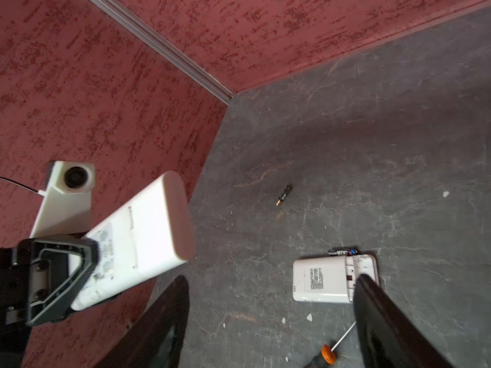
**Question:** If the picture were mirrored top-to-bottom, would the screwdriver at pixel 322,357 then sit nearer the bottom edge than the loose battery at pixel 284,195?
**Answer:** No

**Question:** If the gripper swept sideways toward the screwdriver at pixel 322,357, which of its sides, right or left, would the gripper reach first, as seen from the camera?
**Answer:** Left

**Question:** In the camera's view, would moving the gripper a little to the left bring it sideways nearer to the screwdriver at pixel 322,357?
**Answer:** No

**Question:** In pixel coordinates with the origin at the top-left and y increasing downward, which has the smaller y value: the screwdriver at pixel 322,357 or the loose battery at pixel 284,195?
**Answer:** The loose battery

